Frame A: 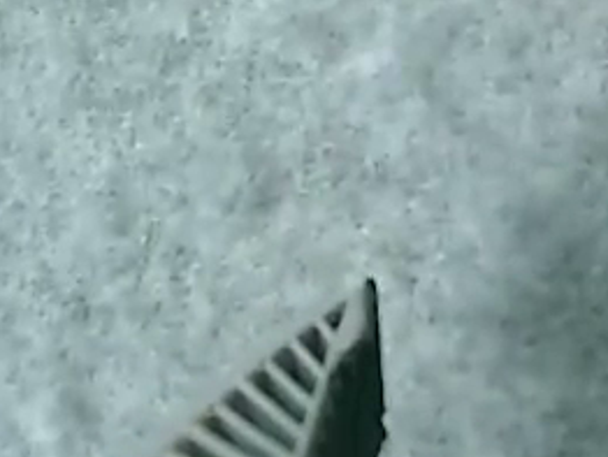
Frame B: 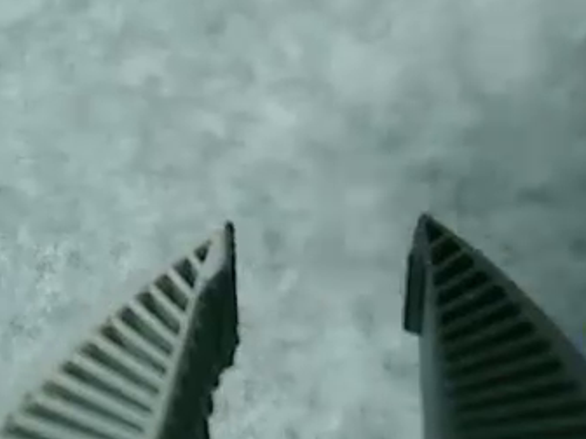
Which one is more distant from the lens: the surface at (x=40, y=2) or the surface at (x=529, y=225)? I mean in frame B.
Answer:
the surface at (x=40, y=2)
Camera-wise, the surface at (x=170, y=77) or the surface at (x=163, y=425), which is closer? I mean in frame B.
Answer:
the surface at (x=163, y=425)
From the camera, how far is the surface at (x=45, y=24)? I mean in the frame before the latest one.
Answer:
around 192 millimetres
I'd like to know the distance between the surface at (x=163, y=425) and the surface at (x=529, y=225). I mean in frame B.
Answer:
around 114 millimetres
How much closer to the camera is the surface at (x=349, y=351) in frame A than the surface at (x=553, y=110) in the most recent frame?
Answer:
61 millimetres
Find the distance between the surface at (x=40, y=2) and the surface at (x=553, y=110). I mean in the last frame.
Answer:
around 137 millimetres
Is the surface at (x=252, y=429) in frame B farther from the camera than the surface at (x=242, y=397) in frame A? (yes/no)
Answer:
yes
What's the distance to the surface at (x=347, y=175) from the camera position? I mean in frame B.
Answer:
around 186 millimetres
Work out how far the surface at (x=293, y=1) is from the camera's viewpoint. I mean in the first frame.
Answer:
around 166 millimetres
